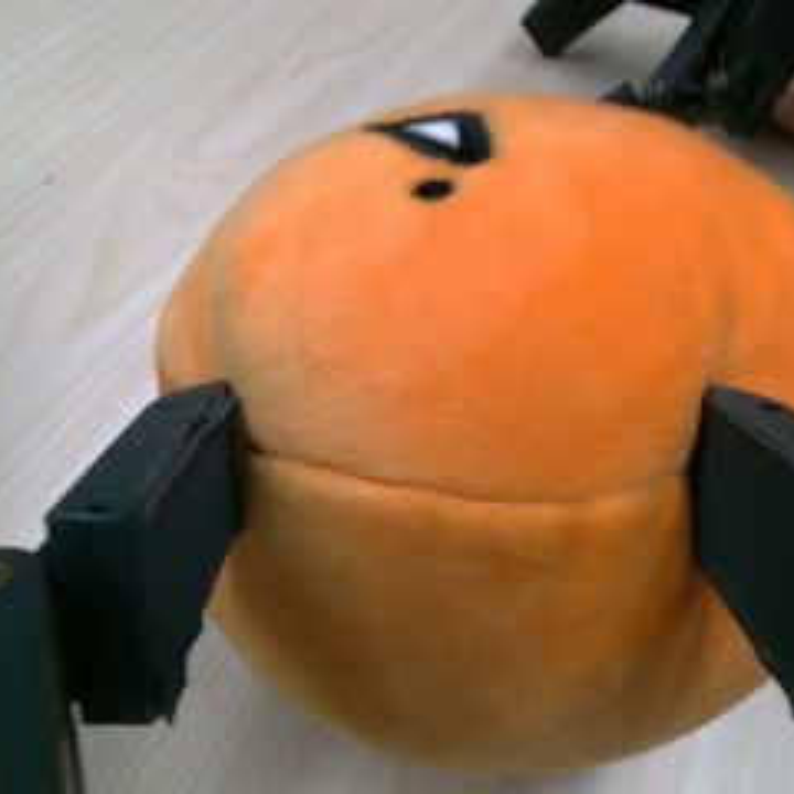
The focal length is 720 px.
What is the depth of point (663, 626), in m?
0.089
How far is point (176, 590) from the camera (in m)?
0.073
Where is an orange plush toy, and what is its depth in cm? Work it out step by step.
Position in the image: (540, 411)
Endpoints: (321, 716), (709, 143)
Apparent size = √((709 - 321)² + (716 - 143)²) = 692 px
Physical size ≈ 9.9 cm
Distance = focal length × physical size / apparent size = 720 × 9.9 / 692 = 10.3 cm
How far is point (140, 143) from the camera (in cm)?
28.0
